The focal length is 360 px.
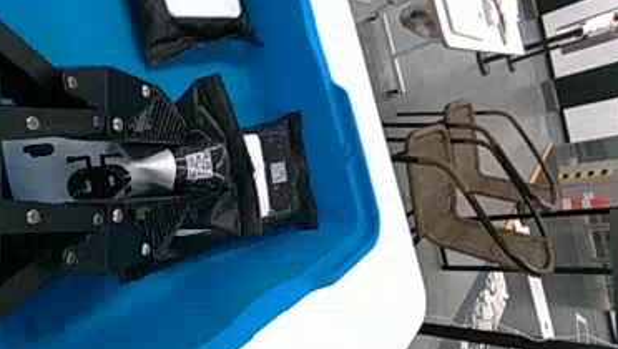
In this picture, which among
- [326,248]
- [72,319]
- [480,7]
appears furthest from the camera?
[480,7]

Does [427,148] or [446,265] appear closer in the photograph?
[427,148]

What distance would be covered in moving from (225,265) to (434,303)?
86.56 inches

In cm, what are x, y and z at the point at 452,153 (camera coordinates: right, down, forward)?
(62.0, -9.0, 156.7)

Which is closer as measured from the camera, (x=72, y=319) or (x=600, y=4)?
(x=72, y=319)

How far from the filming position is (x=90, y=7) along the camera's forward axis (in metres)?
0.207

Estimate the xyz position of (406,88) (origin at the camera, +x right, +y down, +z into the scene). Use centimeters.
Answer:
(62.0, -54.8, 230.8)

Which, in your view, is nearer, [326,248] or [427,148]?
[326,248]

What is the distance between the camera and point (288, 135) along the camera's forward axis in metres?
0.276

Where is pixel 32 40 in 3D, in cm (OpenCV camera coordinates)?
(-14.4, -7.0, 18.2)

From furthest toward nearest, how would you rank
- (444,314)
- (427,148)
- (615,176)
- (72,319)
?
(615,176) > (444,314) > (427,148) > (72,319)

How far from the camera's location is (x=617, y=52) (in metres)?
6.143

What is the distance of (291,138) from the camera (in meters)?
0.278

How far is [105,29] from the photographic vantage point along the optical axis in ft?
0.694

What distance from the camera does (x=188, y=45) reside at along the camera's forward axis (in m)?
0.234

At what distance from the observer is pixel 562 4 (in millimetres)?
6397

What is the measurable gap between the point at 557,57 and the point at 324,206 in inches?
317.91

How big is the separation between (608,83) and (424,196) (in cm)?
712.2

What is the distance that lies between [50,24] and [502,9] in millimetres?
1652

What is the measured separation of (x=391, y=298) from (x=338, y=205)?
20.6 cm

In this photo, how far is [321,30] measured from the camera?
393 millimetres

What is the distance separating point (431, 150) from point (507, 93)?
371.8cm

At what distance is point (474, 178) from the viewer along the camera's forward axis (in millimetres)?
1765
